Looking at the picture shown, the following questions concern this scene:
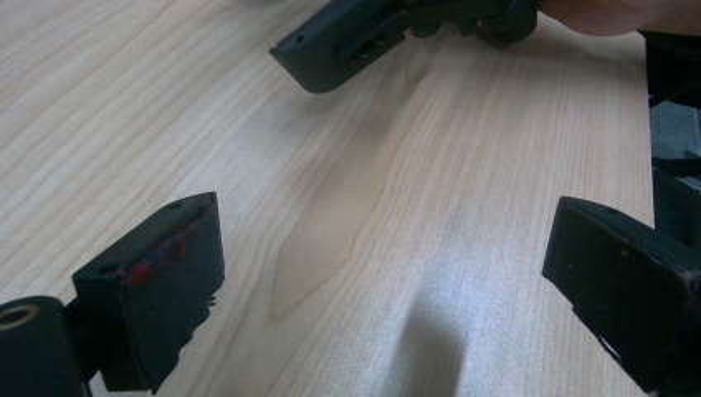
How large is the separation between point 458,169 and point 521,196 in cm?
2.9

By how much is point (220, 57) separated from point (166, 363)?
0.476 ft

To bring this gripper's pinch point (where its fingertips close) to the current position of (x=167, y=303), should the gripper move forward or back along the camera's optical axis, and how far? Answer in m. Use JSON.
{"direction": "back", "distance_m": 0.047}

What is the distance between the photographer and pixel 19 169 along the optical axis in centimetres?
12.4

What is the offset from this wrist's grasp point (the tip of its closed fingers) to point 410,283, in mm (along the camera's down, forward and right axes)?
(22, 12, 11)

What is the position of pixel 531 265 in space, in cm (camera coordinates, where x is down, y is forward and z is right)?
(2.5, 13.7, 6.9)

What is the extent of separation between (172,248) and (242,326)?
52mm

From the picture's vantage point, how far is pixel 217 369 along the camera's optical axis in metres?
0.10

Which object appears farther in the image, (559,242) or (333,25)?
(333,25)

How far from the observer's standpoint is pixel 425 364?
0.11 metres

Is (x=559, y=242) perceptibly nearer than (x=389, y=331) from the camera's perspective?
Yes

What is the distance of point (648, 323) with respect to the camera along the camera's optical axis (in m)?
0.06

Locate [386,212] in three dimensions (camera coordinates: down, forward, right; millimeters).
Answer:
(5, 139, 14)

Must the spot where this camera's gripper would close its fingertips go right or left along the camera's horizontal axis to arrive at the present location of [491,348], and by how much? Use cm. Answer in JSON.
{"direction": "right", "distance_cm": 3.7}

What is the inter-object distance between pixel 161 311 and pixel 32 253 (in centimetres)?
7.9

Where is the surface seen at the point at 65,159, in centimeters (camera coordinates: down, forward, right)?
(-1.4, 12.9, -10.3)

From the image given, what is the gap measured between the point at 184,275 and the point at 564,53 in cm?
24.4

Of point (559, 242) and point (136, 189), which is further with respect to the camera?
point (136, 189)

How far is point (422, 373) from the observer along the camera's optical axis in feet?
0.36

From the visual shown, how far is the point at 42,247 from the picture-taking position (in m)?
0.11

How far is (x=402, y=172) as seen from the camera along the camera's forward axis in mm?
151

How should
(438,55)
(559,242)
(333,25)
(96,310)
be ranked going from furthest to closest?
1. (438,55)
2. (333,25)
3. (559,242)
4. (96,310)

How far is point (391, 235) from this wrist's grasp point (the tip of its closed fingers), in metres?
0.02

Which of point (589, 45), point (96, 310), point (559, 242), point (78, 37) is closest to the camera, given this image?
point (96, 310)

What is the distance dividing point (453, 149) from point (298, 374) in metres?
0.11

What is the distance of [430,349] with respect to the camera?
114mm

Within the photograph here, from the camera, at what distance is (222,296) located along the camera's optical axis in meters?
0.11
